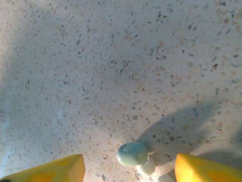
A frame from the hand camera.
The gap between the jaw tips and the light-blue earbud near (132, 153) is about 1 centimetre.
